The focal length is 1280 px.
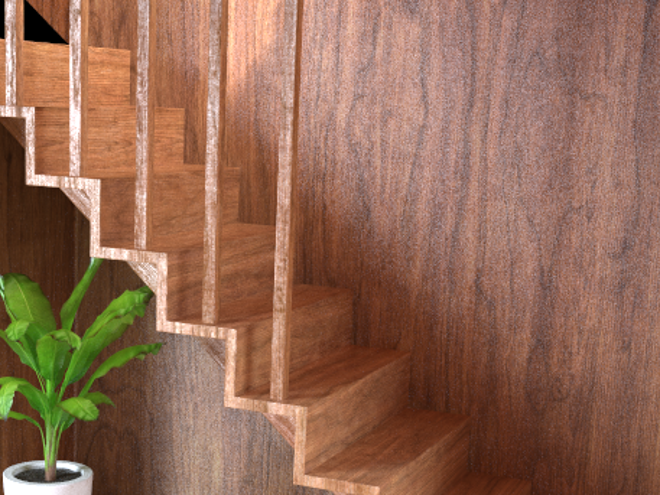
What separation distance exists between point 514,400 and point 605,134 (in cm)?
83

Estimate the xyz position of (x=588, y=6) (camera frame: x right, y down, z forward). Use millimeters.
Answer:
(722, -670, 3667)

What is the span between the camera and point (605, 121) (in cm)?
368

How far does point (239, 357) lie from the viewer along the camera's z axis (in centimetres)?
327

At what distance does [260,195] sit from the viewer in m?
4.10

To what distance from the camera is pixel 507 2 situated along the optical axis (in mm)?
3752

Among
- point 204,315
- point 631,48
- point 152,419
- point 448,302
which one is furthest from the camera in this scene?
point 152,419

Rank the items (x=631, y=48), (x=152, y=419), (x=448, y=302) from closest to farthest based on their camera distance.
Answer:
(x=631, y=48) < (x=448, y=302) < (x=152, y=419)

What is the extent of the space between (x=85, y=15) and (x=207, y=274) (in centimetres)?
75

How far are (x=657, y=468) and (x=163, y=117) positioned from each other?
1.84 metres

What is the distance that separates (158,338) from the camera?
14.1 feet

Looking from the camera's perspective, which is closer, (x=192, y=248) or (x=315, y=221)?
(x=192, y=248)

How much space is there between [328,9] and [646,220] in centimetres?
114

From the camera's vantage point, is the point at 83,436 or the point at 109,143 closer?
the point at 109,143

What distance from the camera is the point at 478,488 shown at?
3.75m

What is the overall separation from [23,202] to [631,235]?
1878 millimetres

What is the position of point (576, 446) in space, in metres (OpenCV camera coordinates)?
(0.73, 0.59, 3.79)

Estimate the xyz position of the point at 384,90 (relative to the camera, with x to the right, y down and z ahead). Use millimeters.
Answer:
(164, -470, 3911)

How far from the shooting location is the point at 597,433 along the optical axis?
3.76m

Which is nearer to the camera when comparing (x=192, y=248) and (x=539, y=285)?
(x=192, y=248)

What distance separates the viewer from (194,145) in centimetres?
417

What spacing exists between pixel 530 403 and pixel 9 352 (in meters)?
1.65

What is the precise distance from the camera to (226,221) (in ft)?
13.3
